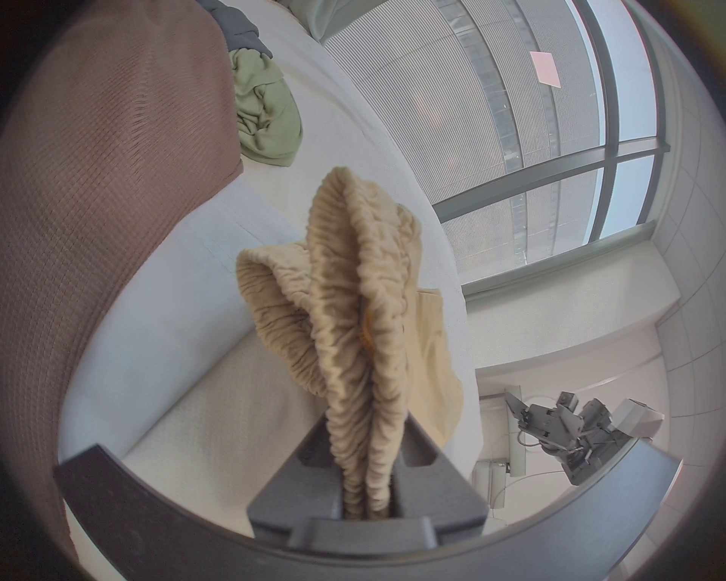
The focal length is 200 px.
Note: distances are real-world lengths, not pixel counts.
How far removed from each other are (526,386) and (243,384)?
287.6cm

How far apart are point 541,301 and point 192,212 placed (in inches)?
92.60

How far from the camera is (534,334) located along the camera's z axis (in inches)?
58.34

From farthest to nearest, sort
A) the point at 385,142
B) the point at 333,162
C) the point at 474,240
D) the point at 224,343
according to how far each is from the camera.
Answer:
the point at 474,240
the point at 385,142
the point at 333,162
the point at 224,343

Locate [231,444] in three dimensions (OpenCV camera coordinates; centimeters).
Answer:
(-6.9, 8.1, 7.4)

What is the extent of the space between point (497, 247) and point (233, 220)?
77.84 inches

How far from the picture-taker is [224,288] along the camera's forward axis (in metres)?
0.09

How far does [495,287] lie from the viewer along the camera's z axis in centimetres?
176.4

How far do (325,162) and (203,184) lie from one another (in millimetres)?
178

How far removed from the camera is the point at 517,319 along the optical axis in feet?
5.32

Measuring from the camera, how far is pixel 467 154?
1010mm

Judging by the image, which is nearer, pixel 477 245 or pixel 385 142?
pixel 385 142

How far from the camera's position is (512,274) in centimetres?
163.4

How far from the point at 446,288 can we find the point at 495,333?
4.931ft

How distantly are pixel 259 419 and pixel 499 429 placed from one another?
288.8 cm

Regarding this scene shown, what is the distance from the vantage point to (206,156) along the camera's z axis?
0.263 ft

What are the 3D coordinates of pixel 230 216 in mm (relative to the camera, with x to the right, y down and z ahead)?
(-81, -46, 103)

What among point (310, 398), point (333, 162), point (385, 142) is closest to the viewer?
point (310, 398)

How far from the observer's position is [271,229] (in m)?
0.13

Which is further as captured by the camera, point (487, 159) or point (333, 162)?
point (487, 159)

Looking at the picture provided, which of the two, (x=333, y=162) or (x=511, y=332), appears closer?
(x=333, y=162)

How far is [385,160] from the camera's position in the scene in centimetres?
50.3

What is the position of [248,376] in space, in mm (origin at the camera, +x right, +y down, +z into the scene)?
(-66, 49, 98)
